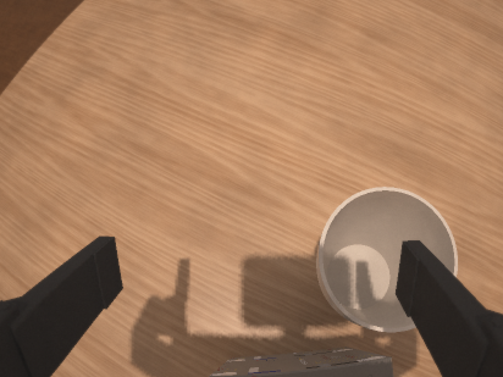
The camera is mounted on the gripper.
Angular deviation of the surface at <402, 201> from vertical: 4 degrees
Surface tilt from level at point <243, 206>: 0 degrees
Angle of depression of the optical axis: 69 degrees
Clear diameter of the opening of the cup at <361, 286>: 2.7 in
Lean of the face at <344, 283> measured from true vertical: 90 degrees
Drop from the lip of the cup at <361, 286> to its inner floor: 2.7 in
